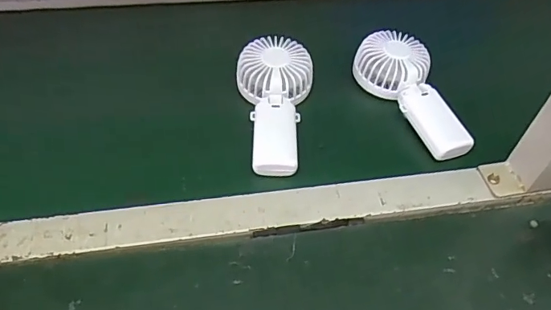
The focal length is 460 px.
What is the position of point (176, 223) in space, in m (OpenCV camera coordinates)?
(-0.090, 0.062, 0.411)

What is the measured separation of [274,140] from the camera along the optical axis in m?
0.469

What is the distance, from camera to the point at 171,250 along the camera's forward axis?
1.302 feet

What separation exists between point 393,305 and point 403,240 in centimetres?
6.5

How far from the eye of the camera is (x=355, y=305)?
37.8 cm

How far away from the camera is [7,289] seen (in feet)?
1.207

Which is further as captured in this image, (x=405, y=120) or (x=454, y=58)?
(x=454, y=58)

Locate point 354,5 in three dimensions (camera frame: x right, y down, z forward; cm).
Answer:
(12.1, -23.0, 69.8)

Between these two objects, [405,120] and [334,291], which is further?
[405,120]

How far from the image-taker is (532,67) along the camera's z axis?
553mm

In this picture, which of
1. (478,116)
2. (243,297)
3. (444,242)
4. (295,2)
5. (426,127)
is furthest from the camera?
(295,2)

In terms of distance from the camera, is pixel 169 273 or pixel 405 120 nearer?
pixel 169 273

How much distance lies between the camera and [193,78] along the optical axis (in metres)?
0.728

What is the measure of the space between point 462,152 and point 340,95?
0.152 meters

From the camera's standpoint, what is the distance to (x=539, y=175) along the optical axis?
0.432 meters

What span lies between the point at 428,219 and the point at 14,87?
2.319 ft

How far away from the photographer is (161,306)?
36.7cm

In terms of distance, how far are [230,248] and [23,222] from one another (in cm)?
18.5

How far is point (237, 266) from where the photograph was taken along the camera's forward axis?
1.293 ft

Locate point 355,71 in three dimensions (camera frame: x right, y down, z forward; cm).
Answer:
(9.8, -10.2, 55.6)

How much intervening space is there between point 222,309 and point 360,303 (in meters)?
0.114

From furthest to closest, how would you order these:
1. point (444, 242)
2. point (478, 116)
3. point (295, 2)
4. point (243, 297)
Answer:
1. point (295, 2)
2. point (478, 116)
3. point (444, 242)
4. point (243, 297)

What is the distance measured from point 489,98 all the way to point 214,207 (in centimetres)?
37.6
